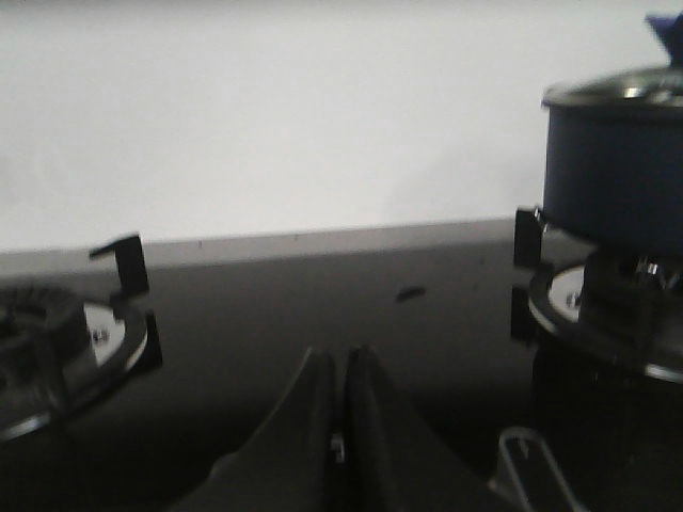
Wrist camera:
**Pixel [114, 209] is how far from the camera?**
Approx. 0.589 m

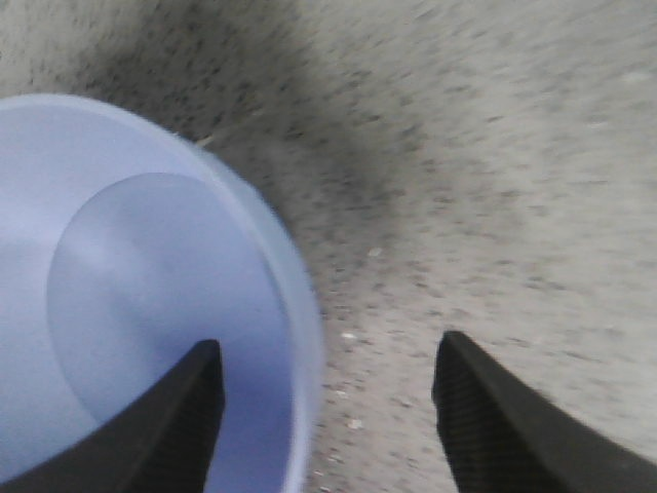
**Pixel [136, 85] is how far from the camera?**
Approx. 0.208 m

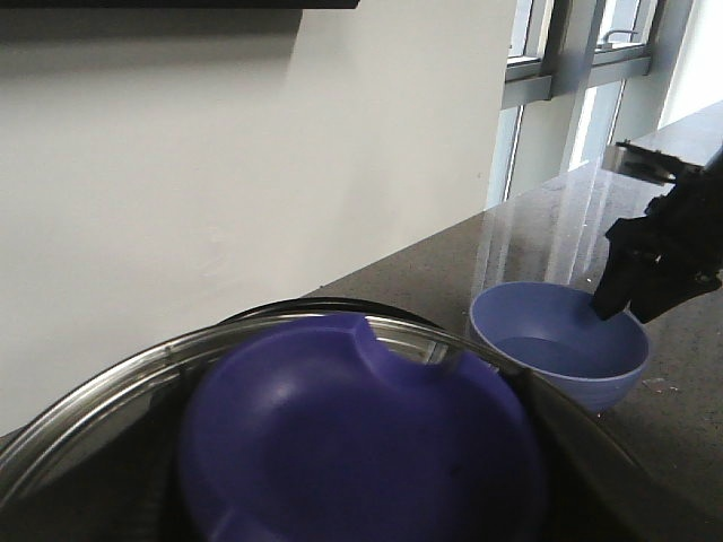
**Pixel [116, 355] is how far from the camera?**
Approx. 0.469 m

